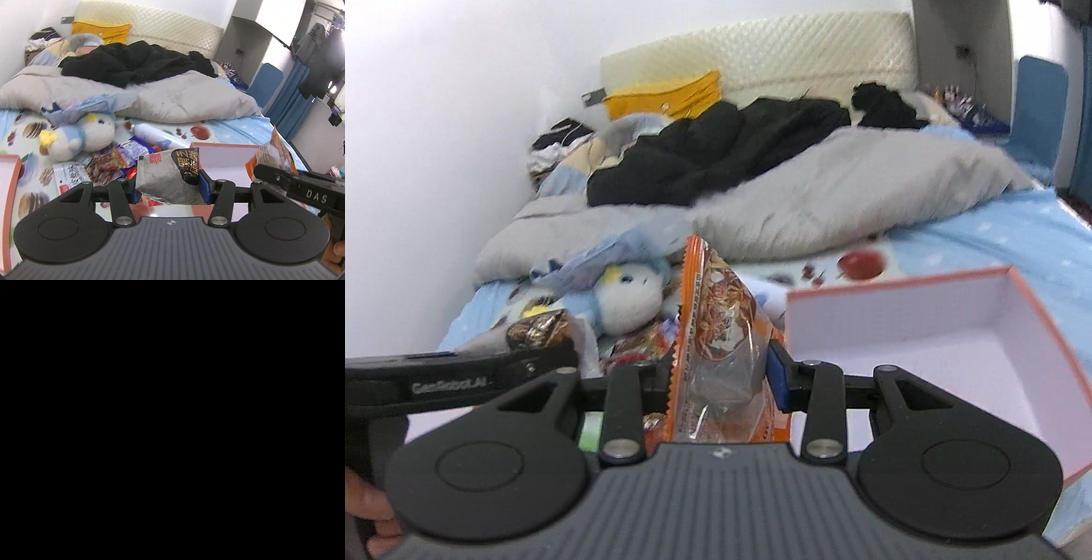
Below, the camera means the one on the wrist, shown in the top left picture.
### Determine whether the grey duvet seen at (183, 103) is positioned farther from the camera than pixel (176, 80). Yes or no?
No.

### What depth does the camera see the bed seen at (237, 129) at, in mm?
The bed seen at (237, 129) sits about 793mm away.

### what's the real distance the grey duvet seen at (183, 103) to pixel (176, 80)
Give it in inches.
Best guess: 7.2in.

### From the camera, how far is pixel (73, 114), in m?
Its depth is about 0.395m.

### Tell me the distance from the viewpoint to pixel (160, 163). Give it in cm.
Depth: 12.8cm.

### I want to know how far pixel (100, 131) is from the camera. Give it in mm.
Looks like 425mm.

